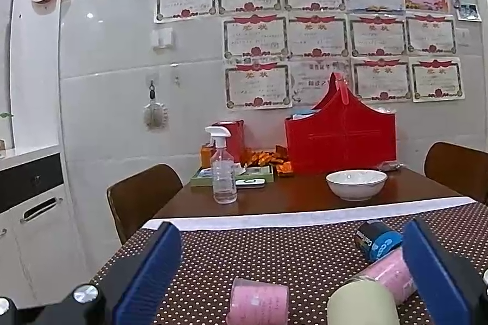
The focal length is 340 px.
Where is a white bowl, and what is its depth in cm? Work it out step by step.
Pixel: (355, 186)
Edge pixels: (328, 185), (383, 185)
Size in the image = 383 - 328 = 55 px
Actual size ~ 14.8 cm
Distance = focal length * actual size / size in the image = 340 * 14.8 / 55 = 91.5 cm
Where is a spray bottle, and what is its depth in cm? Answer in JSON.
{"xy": [222, 161], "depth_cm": 93.7}
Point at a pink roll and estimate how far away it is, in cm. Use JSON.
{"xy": [258, 306], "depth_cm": 35.7}
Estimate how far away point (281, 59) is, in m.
1.397
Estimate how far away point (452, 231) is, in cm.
60.5
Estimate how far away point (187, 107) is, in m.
1.392
